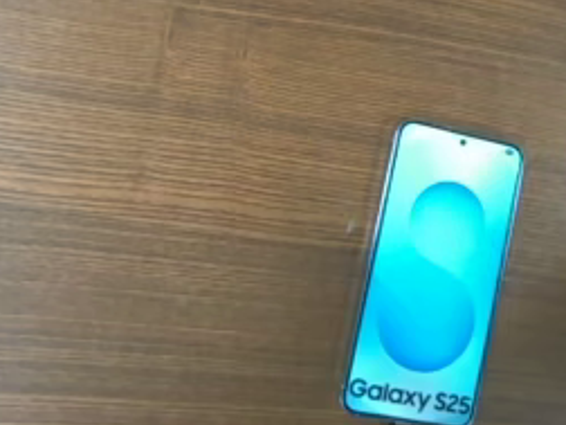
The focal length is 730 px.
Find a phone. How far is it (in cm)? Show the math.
Location: (454, 169)
Opposite edges: (404, 422), (463, 133)
Span in pixels = sqrt((463 - 404)^2 + (422 - 133)^2) = 295 px
True span: about 14.6 cm
Distance from the camera = focal length * true span / span in pixels = 730 * 14.6 / 295 = 36.1 cm
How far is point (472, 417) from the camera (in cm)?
36.9
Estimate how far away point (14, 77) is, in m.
0.332
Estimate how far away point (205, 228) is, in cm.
34.8
